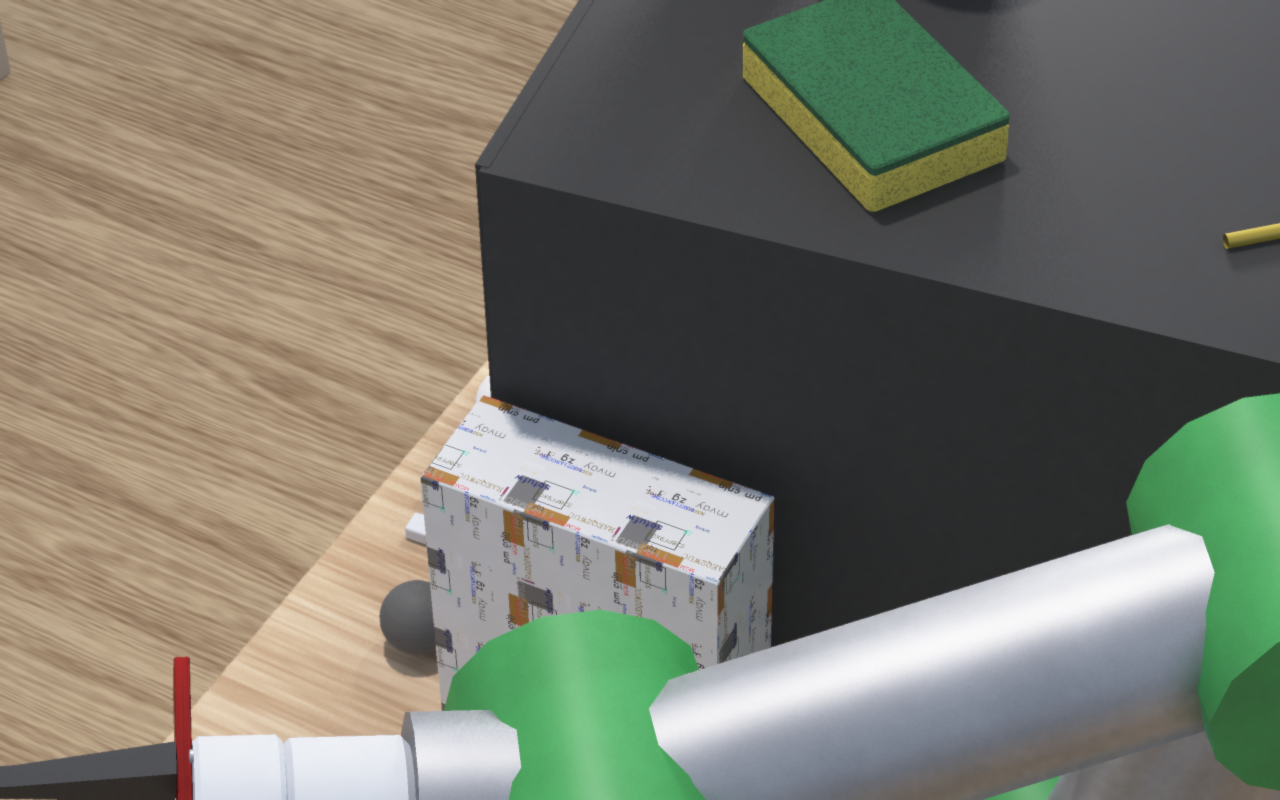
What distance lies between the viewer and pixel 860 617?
1535 mm

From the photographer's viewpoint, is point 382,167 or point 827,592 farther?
point 382,167

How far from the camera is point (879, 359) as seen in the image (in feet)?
4.623

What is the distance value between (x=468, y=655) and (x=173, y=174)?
69.14 inches

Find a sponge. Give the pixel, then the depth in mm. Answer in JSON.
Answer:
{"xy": [875, 98], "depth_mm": 1409}

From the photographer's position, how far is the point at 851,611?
5.035 ft

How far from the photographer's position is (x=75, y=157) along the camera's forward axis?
324.7 cm

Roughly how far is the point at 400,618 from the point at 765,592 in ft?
0.759

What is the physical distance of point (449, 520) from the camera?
4.878ft

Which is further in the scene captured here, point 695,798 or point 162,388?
point 162,388

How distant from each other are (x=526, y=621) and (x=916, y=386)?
235 mm

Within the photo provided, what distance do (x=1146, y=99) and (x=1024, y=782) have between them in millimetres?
423

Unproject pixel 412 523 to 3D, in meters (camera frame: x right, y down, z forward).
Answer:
(-0.126, 0.068, 1.718)

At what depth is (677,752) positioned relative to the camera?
113.1 cm

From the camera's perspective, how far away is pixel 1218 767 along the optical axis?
3.837 ft

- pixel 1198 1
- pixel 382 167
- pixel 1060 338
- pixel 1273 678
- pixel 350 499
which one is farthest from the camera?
pixel 382 167

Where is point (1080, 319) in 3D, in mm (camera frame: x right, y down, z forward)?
(191, -35, 1348)

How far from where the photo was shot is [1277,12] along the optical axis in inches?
58.84
